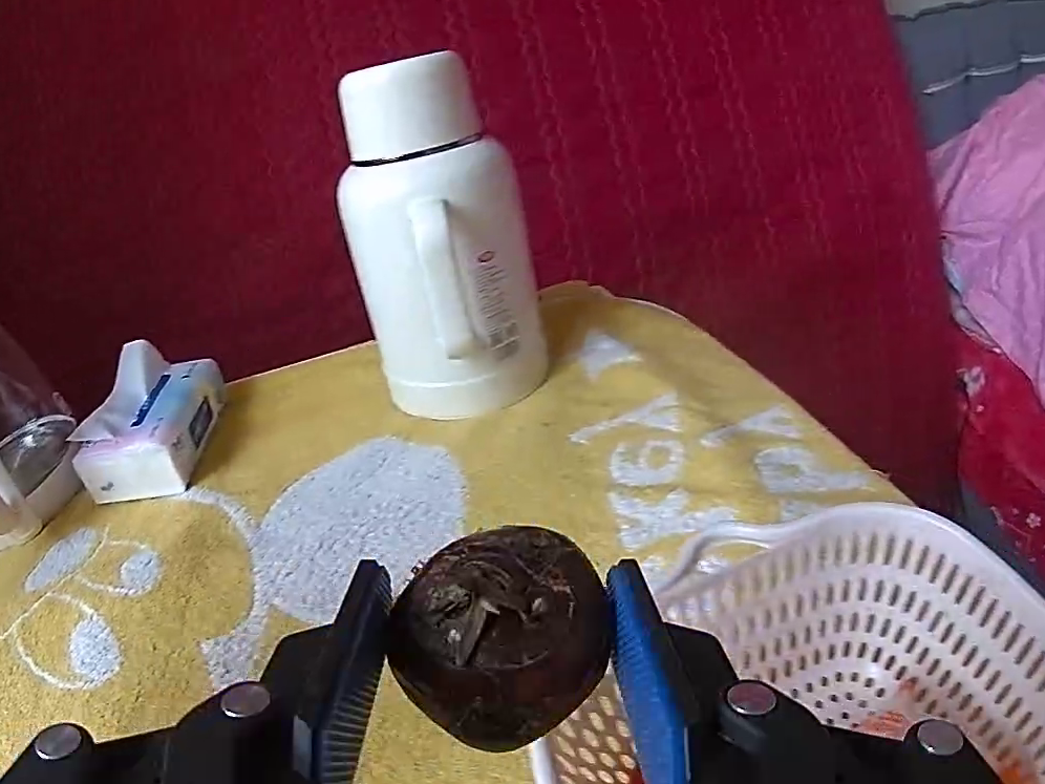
gripper aperture needed for the dark fruit in centimeters? Roughly is fine. Format: JSON -> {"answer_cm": 4}
Estimate how far from the lens the basket is. Measure in centimeters. Roughly is fine. Format: JSON -> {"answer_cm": 21}
From this vantage point, how far off is the dark fruit in centimeters? Roughly is fine. Format: JSON -> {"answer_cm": 10}
